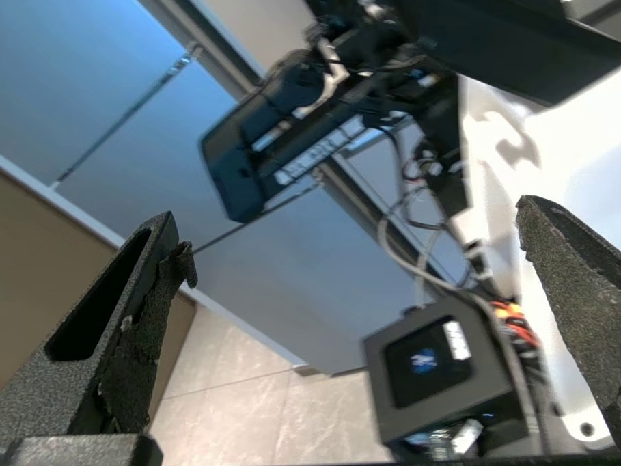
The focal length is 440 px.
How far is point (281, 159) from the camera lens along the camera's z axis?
649 mm

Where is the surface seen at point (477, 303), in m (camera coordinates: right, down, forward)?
(0.172, 0.074, 0.457)

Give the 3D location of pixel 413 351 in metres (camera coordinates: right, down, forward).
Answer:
(0.109, 0.126, 0.470)

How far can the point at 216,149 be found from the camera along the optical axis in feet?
2.112

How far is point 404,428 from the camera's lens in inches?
16.69

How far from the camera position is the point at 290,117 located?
2.073 ft

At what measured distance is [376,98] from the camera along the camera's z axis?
23.06 inches

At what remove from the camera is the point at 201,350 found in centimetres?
275.7

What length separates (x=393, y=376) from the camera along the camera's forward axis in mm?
467

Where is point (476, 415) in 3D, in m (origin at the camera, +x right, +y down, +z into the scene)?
(0.153, 0.169, 0.408)

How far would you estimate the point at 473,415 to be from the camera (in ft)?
1.336

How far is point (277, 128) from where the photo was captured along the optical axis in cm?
64.5

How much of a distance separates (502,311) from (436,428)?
0.135 m
